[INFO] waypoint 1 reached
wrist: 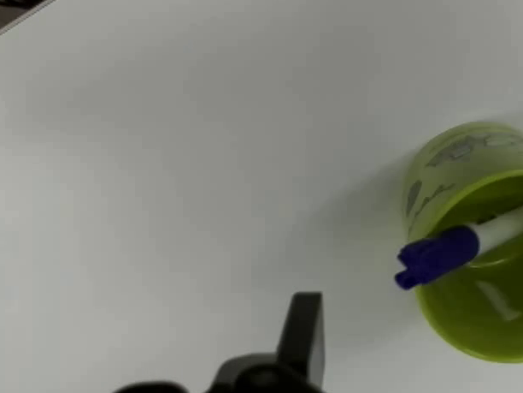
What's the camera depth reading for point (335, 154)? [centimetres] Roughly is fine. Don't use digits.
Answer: Thirty-three centimetres.
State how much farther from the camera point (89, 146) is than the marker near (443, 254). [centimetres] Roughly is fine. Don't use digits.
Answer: Thirteen centimetres.
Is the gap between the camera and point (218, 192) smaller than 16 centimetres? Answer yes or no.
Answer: No.
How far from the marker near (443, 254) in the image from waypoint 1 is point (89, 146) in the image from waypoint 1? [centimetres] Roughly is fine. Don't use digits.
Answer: Twenty centimetres.
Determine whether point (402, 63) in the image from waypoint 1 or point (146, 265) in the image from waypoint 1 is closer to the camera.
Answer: Point (402, 63) in the image from waypoint 1.
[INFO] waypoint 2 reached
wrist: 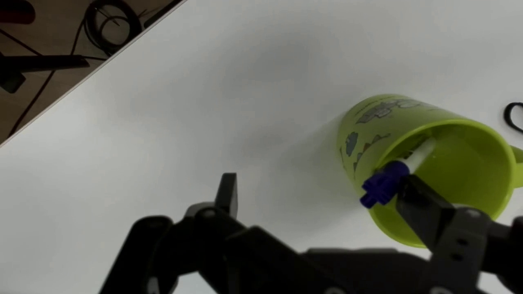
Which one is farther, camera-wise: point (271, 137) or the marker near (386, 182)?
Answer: Point (271, 137).
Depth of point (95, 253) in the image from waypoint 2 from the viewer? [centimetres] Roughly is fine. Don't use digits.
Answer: Thirty-two centimetres.
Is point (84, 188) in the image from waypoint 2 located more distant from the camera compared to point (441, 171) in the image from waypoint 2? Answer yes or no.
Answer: Yes.
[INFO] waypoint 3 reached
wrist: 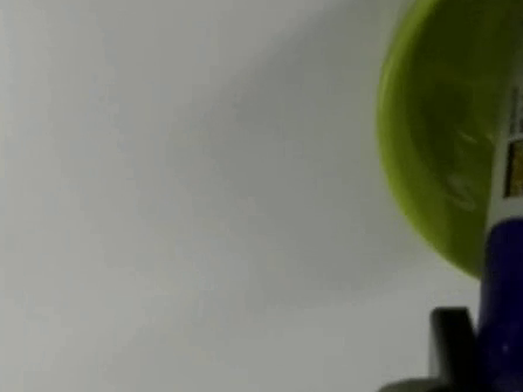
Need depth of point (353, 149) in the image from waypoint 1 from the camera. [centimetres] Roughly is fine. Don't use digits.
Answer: Thirty-three centimetres.
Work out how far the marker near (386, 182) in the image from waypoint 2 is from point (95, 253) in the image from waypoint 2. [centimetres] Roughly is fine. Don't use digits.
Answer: Thirty centimetres.
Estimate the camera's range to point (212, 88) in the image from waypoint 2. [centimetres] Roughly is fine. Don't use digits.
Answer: Twenty-six centimetres.
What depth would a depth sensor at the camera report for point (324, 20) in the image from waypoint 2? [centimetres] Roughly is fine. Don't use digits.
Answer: Twenty-four centimetres.
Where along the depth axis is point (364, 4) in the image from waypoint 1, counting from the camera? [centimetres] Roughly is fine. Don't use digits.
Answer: Thirty-one centimetres.
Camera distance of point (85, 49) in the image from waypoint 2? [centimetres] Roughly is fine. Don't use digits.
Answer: Ninety-six centimetres.
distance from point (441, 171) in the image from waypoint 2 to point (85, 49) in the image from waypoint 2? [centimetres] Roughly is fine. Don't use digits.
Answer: One hundred seven centimetres.
